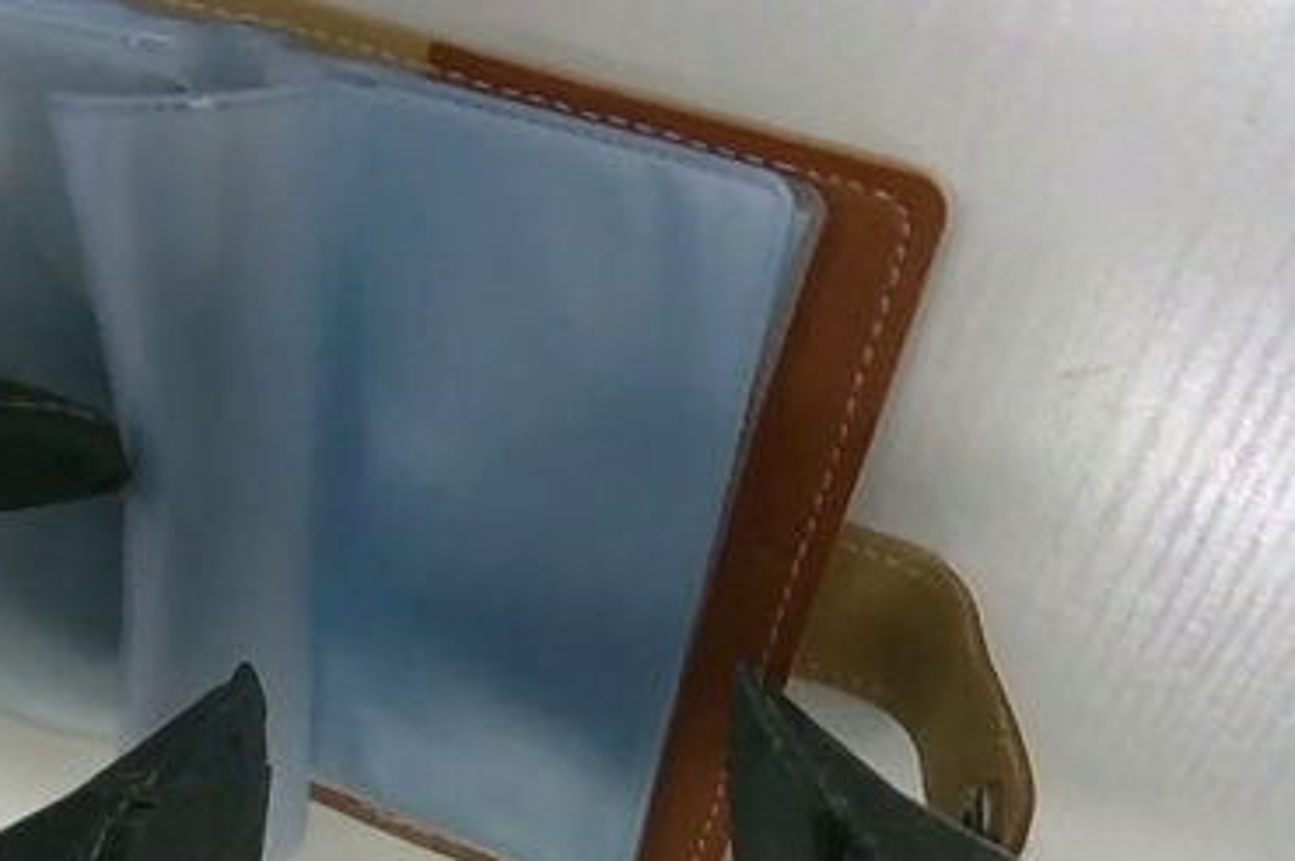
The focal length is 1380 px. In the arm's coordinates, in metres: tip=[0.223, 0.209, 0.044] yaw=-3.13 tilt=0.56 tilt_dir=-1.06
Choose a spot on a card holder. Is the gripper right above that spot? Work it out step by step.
Card holder: at (575, 512)
Where the gripper would land: (542, 647)
Offset right in the picture ≈ 0.005 m
Offset up in the picture ≈ 0.018 m
Picture right, in the arm's axes = (cos(yaw), sin(yaw)) = (cos(-3.13), sin(-3.13)) = (-1.000, -0.012)
Picture up, in the arm's axes = (-sin(yaw), cos(yaw)) = (0.012, -1.000)
Move = offset right * picture right + offset up * picture up = 0.005 * (-1.000, -0.012) + 0.018 * (0.012, -1.000) = (-0.005, -0.018) m
New position = tip + move = (0.223, 0.209) + (-0.005, -0.018) = (0.218, 0.191) m
Length of the move = sqrt((-0.005)^2 + (-0.018)^2) = 0.019 m
Lined up (within 0.02 m)? 0.019 < 0.02, so yes
